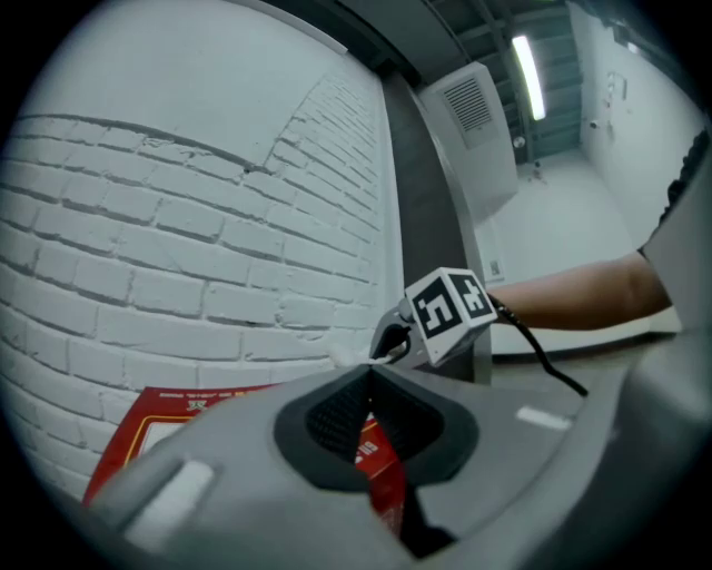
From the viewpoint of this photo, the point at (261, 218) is 29.3 centimetres away.
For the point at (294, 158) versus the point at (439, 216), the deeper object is the point at (439, 216).
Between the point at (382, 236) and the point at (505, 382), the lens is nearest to the point at (382, 236).
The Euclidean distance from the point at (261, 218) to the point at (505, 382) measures 289.8 centimetres.
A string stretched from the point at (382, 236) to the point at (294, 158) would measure 35.4 centimetres.
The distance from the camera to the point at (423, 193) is 54.0 centimetres.
